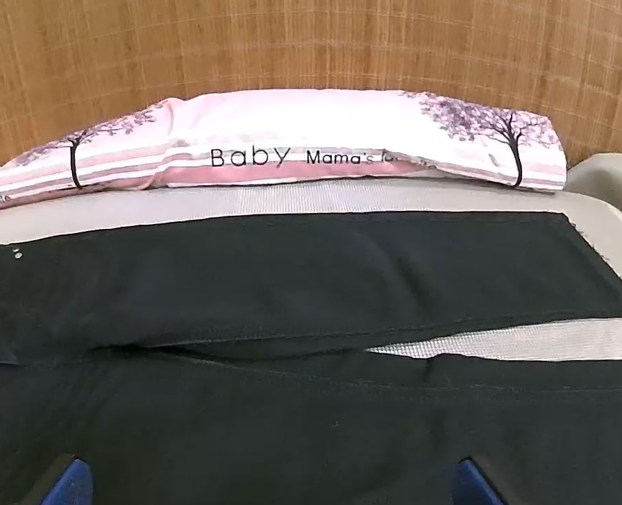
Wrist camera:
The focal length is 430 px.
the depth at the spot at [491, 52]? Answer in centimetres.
The spot at [491, 52] has a depth from the camera of 58.2 centimetres.

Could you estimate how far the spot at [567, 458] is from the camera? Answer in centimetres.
The spot at [567, 458] lies at roughly 22.2 centimetres from the camera.

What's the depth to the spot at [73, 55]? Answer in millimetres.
The camera is separated from the spot at [73, 55] by 576 millimetres.

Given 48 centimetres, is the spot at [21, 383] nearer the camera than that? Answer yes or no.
Yes

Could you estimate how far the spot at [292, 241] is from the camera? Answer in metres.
In this image, the depth of the spot at [292, 241] is roughly 0.420 metres.

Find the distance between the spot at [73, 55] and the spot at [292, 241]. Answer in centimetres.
The vector from the spot at [73, 55] to the spot at [292, 241] has a length of 50.8 centimetres.

